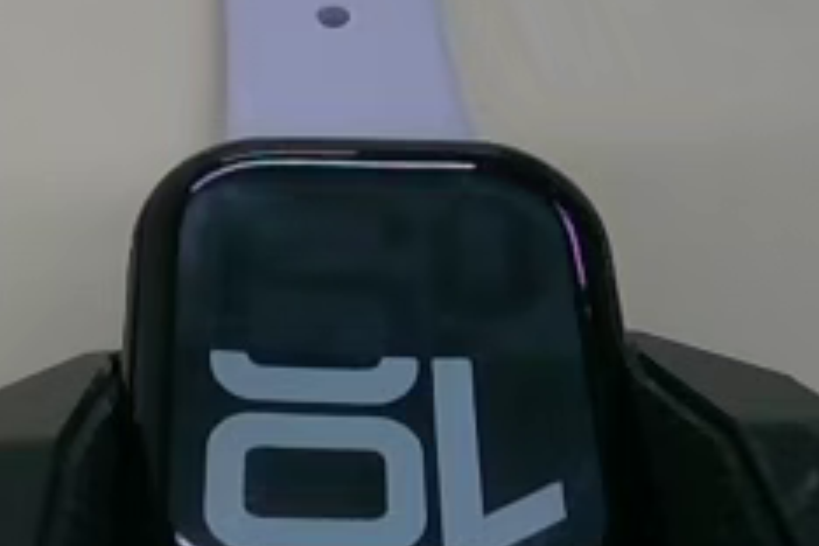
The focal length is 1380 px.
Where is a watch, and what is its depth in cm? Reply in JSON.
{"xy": [379, 526], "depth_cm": 8.2}
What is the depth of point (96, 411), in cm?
9.1
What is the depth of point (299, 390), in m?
0.088
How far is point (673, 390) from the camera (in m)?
0.089
